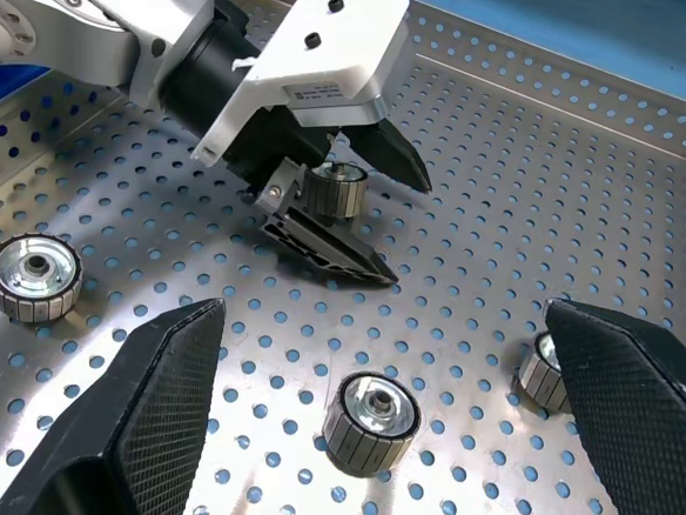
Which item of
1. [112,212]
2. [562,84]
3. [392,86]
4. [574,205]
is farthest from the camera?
[562,84]

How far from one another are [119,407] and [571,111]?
431mm

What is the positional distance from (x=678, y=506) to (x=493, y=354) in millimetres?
188

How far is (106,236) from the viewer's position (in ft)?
0.801

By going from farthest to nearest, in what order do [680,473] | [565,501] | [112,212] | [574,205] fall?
[574,205] > [112,212] > [565,501] > [680,473]

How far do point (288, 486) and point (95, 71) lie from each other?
0.190m

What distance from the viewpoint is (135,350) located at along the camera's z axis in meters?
0.071

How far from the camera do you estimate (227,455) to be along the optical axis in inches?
7.65

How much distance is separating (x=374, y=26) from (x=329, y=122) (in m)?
0.039

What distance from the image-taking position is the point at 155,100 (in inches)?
8.26

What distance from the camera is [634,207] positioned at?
1.107 ft

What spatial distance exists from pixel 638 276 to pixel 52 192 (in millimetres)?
358

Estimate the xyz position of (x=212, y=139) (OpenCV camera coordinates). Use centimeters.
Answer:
(-5.5, -4.9, 19.3)

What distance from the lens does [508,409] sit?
0.758 ft

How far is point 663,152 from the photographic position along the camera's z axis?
38.8cm

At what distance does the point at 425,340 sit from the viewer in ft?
0.804

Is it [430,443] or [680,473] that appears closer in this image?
[680,473]

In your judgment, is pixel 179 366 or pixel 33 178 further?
pixel 33 178

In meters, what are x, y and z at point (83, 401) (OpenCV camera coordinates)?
(-0.036, 0.020, 0.063)

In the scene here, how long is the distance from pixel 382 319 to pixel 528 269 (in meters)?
0.103

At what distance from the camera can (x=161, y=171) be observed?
0.279 m

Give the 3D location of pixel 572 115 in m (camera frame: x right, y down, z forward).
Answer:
(0.196, -0.121, 0.399)

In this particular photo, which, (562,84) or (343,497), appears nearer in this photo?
(343,497)
